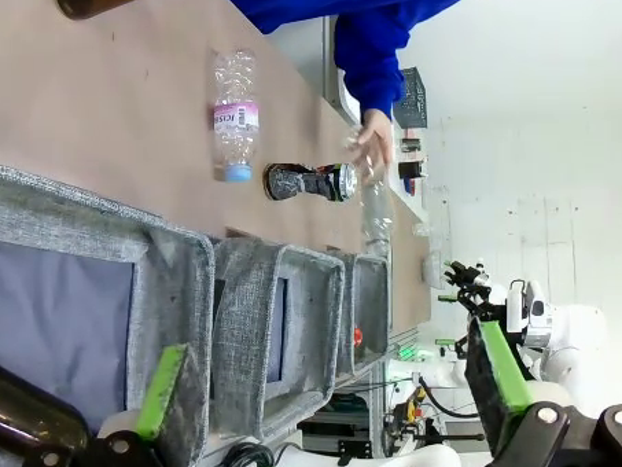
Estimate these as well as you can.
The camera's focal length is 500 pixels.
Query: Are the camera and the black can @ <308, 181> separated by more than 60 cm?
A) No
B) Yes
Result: B)
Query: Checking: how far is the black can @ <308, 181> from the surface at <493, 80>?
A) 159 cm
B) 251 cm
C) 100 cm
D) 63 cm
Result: B)
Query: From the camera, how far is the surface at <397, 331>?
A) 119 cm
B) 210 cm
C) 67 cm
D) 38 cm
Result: B)
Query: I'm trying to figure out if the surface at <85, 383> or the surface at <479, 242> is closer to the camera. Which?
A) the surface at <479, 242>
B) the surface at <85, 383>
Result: B)
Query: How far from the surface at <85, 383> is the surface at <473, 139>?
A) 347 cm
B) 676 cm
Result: A)
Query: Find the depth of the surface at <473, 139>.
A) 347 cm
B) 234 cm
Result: A)
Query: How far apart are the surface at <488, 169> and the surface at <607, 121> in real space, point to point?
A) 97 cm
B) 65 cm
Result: A)
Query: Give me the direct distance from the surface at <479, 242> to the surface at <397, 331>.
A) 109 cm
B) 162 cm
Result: B)
